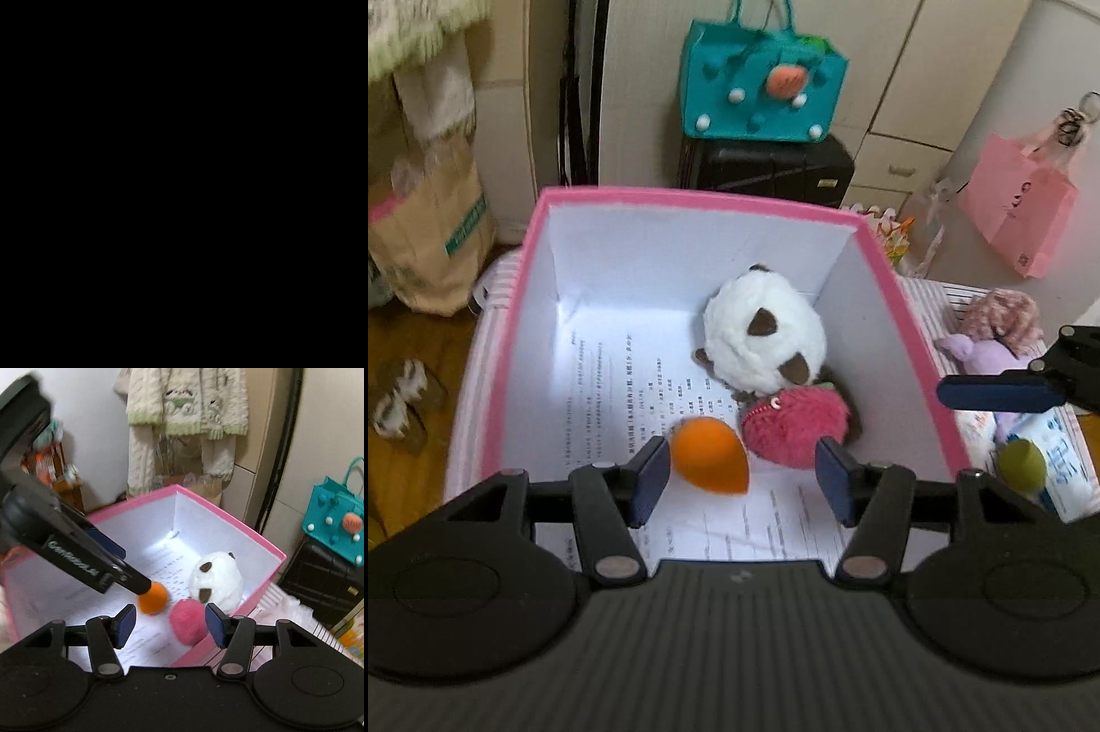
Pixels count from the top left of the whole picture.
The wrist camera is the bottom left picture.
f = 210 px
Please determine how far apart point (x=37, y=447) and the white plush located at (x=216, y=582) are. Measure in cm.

Roughly 111.0 cm

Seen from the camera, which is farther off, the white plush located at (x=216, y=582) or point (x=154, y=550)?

Point (x=154, y=550)

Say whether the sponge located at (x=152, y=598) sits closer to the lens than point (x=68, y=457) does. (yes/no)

Yes

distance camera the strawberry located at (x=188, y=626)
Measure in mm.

Roughly 231 mm

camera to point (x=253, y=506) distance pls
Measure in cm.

Roughly 116.5 cm

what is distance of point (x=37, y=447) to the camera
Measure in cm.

Roughly 79.2 cm

